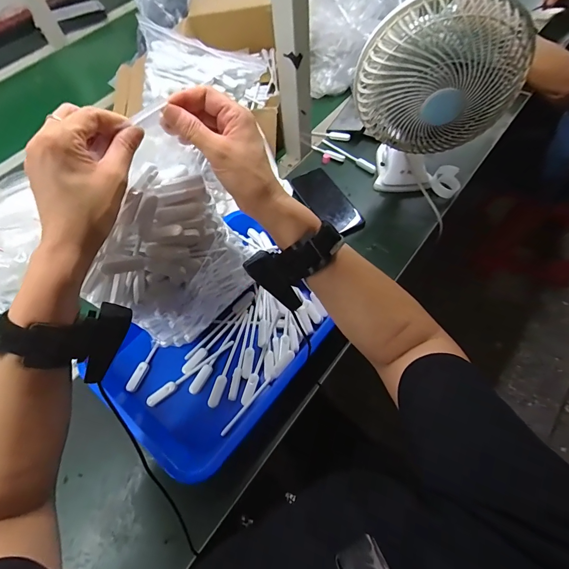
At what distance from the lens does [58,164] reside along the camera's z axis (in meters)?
0.259

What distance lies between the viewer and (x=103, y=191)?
0.277 m

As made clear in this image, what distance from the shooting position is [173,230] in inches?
14.27

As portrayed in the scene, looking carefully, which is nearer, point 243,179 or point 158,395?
point 243,179

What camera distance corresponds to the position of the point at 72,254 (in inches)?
10.65

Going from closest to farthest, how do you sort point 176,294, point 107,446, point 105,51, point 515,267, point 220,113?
1. point 220,113
2. point 176,294
3. point 107,446
4. point 105,51
5. point 515,267

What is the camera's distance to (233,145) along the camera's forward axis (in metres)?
0.316

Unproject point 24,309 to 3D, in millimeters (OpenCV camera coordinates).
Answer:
(-197, 19, 266)

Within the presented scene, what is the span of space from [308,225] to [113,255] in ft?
0.676

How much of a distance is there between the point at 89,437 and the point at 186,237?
32.1cm

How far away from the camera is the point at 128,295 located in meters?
0.385

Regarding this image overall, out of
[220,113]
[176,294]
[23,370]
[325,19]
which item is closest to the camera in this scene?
[23,370]

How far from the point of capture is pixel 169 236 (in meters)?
0.362

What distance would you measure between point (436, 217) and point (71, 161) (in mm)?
548

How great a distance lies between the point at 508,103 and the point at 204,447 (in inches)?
23.79

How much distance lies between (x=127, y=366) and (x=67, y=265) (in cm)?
28.9

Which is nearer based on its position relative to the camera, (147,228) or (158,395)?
(147,228)

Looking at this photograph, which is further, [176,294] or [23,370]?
[176,294]

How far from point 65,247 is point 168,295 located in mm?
147

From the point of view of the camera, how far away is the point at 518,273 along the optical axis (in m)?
1.255

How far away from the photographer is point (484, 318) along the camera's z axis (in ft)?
4.143

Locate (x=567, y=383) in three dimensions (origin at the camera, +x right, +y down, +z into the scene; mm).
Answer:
(911, 319, 1128)

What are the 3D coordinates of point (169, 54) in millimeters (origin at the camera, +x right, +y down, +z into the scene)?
(-192, -384, 586)
